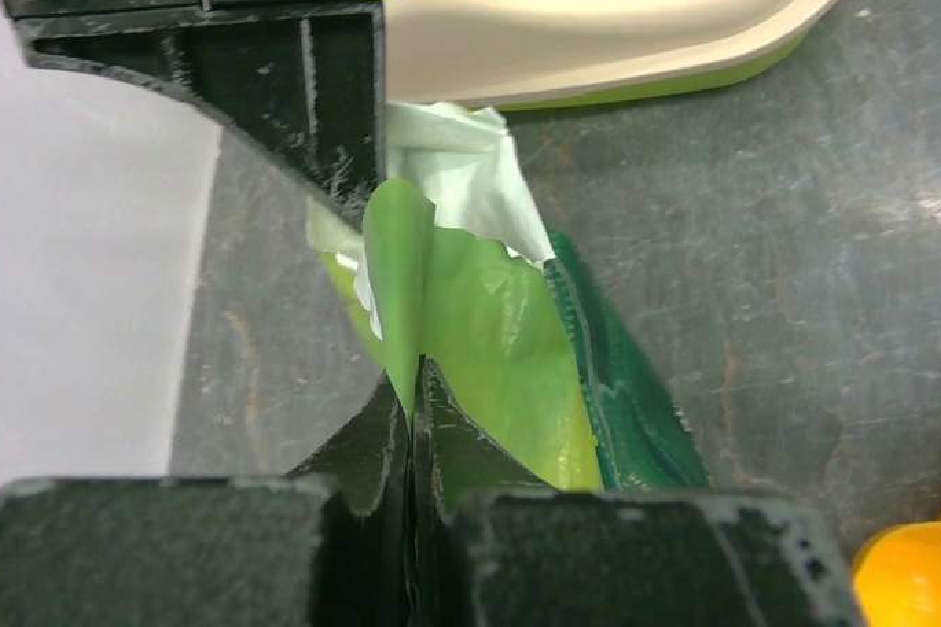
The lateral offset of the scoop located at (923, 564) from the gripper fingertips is 22.3 cm right.
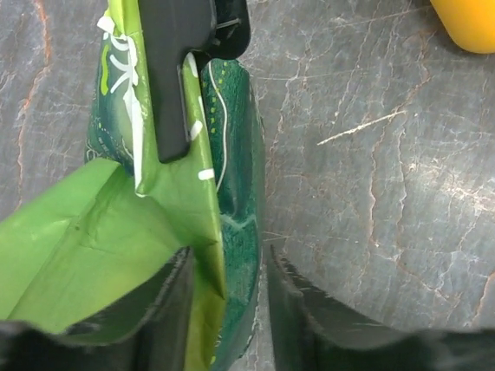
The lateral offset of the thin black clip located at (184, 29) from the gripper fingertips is 1.6 cm left.
